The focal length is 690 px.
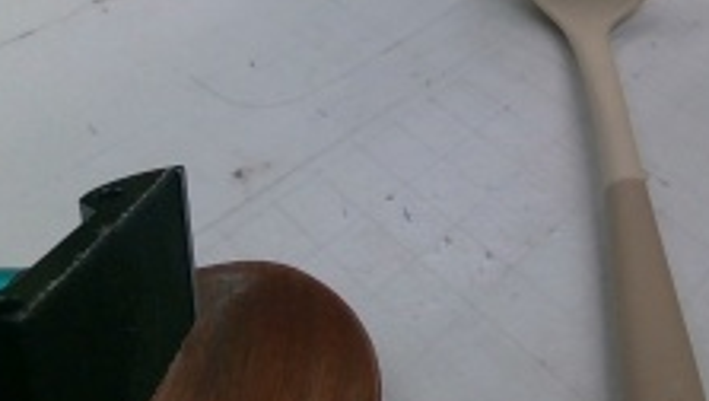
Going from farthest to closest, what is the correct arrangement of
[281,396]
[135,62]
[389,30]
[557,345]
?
[389,30] → [135,62] → [557,345] → [281,396]

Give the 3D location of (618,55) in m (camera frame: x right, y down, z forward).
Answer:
(0.117, -0.064, 0.295)

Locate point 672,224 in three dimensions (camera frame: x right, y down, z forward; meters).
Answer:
(0.113, 0.008, 0.236)

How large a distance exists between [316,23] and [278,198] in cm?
9.8

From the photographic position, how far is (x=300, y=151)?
0.824ft

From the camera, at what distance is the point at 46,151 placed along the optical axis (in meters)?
0.25

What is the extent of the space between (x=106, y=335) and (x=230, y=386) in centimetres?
10.9

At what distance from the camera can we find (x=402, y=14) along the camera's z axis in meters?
0.31

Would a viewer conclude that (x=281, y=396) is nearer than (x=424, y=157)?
Yes

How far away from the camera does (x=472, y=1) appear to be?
0.32 metres

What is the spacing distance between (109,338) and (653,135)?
0.24 meters

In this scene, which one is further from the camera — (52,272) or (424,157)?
(424,157)

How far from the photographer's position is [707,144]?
262 millimetres

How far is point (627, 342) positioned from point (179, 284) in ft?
0.47

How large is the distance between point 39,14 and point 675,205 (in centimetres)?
26.4

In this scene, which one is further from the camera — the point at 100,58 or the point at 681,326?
the point at 100,58

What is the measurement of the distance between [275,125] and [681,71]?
0.587 feet

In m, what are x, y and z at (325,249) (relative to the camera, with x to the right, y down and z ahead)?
(-0.009, 0.016, 0.224)

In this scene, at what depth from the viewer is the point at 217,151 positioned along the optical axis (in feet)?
0.82

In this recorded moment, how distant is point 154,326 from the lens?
9.0 cm

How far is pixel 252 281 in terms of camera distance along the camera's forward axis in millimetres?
199

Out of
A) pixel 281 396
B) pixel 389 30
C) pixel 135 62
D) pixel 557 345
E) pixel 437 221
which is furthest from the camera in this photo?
pixel 389 30

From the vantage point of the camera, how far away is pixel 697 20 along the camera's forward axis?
0.32 m
